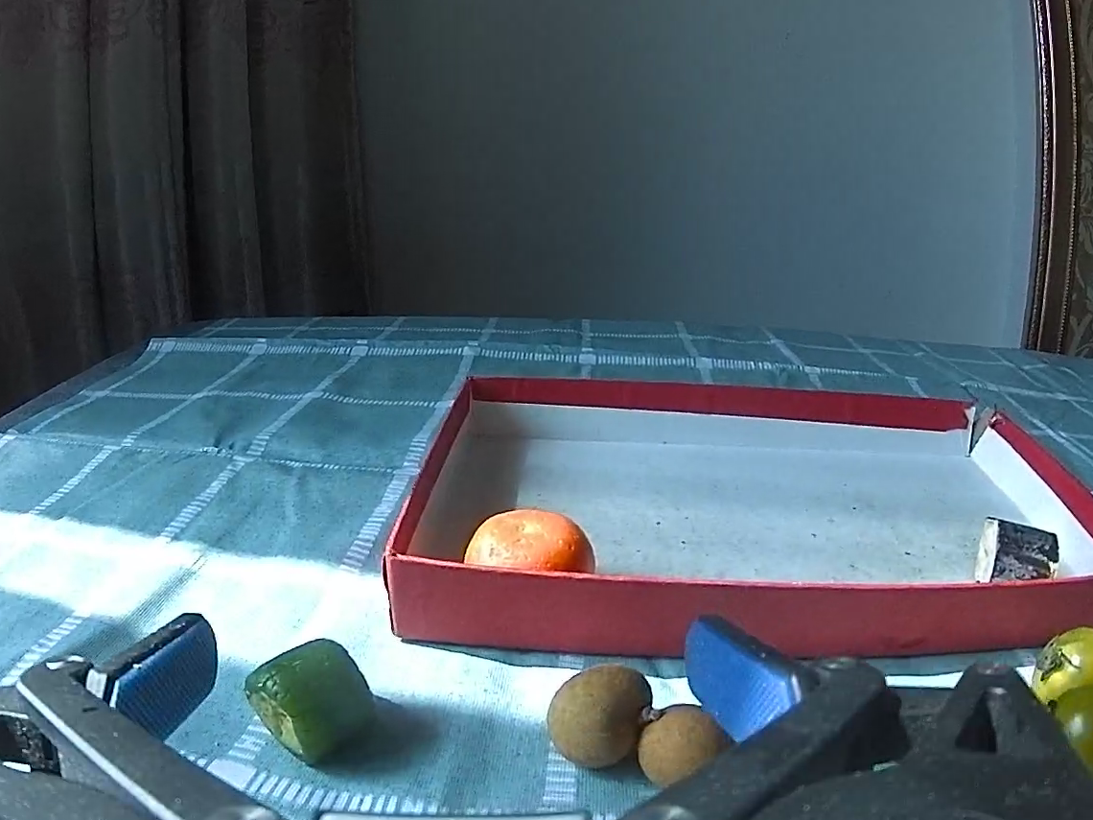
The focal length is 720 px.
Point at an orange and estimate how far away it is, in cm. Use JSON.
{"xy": [531, 540], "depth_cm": 23.4}
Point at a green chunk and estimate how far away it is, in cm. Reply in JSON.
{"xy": [311, 698], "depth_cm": 17.9}
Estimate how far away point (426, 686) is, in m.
0.22
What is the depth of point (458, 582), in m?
0.22
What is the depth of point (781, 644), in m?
0.21
